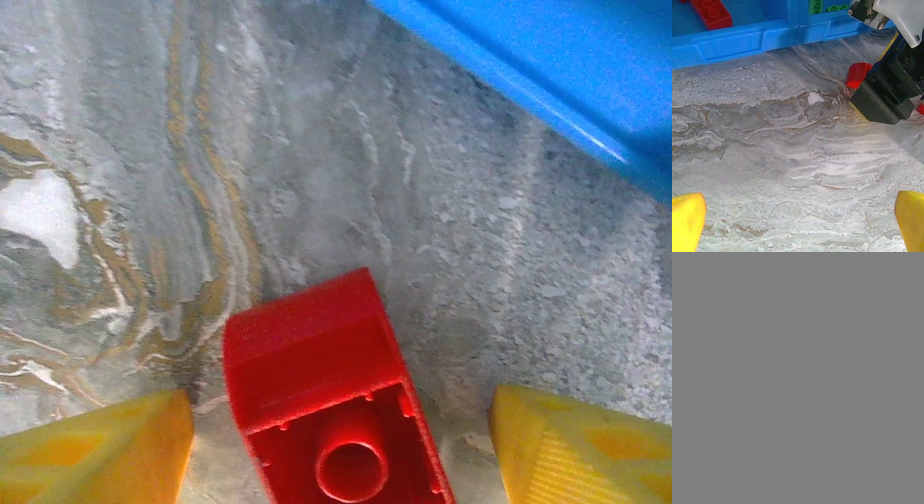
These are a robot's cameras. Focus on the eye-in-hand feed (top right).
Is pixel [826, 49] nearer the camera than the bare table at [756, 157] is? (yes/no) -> No
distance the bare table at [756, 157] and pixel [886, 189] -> The distance is about 158 mm.
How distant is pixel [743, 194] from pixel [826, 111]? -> I'd say 140 mm.
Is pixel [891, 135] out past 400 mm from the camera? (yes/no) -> No
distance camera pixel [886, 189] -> 245 mm, roughly.
